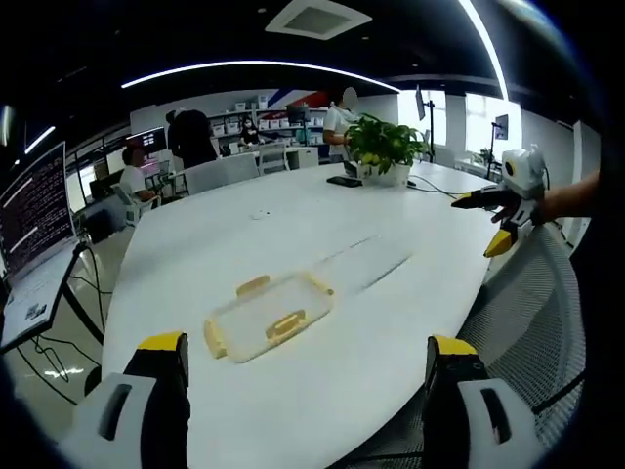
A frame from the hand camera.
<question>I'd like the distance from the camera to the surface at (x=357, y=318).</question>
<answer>27.8 cm</answer>
